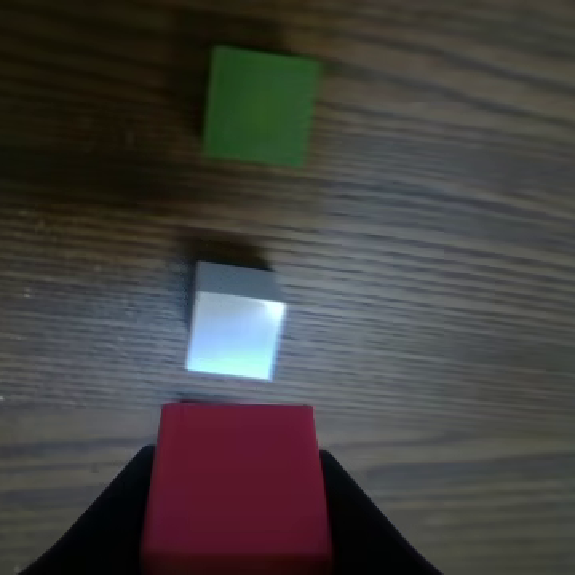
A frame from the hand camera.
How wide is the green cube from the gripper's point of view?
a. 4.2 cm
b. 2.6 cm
b
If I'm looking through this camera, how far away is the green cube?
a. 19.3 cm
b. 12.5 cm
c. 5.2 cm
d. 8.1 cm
b
